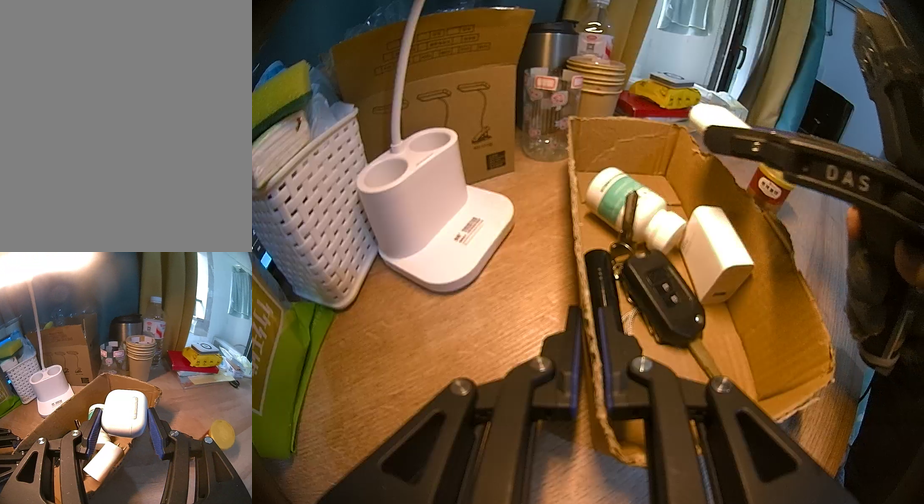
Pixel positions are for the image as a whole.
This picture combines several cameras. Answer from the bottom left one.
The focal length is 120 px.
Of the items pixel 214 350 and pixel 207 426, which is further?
pixel 214 350

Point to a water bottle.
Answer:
(155,329)

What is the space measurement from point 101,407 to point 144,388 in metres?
0.087

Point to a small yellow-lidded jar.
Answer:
(222,434)

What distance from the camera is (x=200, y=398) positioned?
0.274m

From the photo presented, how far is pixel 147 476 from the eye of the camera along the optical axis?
14.0 centimetres

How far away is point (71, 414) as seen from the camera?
0.636 feet

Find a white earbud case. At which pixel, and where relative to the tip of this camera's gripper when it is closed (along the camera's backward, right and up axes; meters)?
[123, 413], offset (0.024, -0.001, 0.006)

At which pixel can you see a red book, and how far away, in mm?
(178,361), 350 mm

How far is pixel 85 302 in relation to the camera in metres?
0.271

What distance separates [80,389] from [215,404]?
0.370 m

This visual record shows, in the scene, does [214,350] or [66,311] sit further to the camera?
[214,350]

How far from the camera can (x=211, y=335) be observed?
1757 mm

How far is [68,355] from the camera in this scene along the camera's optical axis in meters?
0.263

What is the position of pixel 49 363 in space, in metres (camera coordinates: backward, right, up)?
(-0.273, -0.206, 0.041)

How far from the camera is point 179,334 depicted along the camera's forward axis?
0.378 meters

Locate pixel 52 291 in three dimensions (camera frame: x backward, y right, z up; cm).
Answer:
(-23.4, -21.6, 25.9)

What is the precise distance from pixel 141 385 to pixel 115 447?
0.405 feet

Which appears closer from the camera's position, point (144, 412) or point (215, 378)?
point (144, 412)

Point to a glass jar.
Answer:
(112,360)

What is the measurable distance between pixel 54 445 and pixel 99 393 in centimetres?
18.5

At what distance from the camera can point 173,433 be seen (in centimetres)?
7.7

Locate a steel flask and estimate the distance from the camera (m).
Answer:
(126,327), 0.297 m
